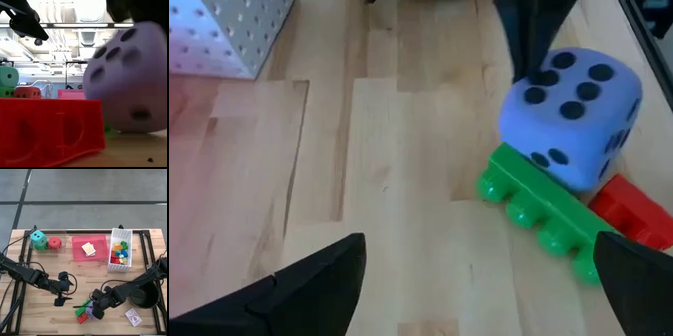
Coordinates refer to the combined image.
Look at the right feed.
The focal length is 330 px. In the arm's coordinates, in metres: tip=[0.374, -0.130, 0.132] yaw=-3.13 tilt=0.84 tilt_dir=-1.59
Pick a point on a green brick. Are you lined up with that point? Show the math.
Green brick: at (544, 212)
Where the gripper would land if lowered straight down: (459, 309)
Offset right in the image ≈ 0.065 m
Offset up in the image ≈ 0.068 m
Image right, in the arm's axes = (cos(yaw), sin(yaw)) = (cos(-3.13), sin(-3.13)) = (-1.000, -0.012)
Image up, in the arm's axes = (-sin(yaw), cos(yaw)) = (0.012, -1.000)
Move = offset right × image right + offset up × image up = 0.065 × (-1.000, -0.012) + 0.068 × (0.012, -1.000) = (-0.064, -0.069) m
Goal = tip + move = (0.374, -0.130) + (-0.064, -0.069) = (0.310, -0.199) m
Distance to move = √((-0.064)² + (-0.069)²) = 0.094 m
Lined up (within 0.02 m)? 0.094 ≥ 0.02, so no
